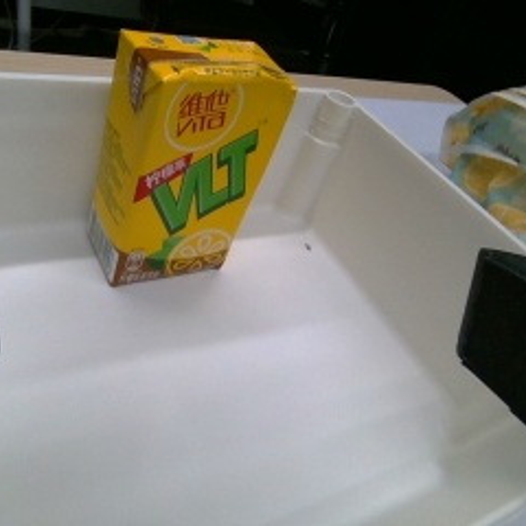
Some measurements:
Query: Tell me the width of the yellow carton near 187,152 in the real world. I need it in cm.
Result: 7.2 cm
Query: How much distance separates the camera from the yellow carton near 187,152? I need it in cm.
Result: 19.1 cm
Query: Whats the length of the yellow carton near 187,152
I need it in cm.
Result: 10.9 cm
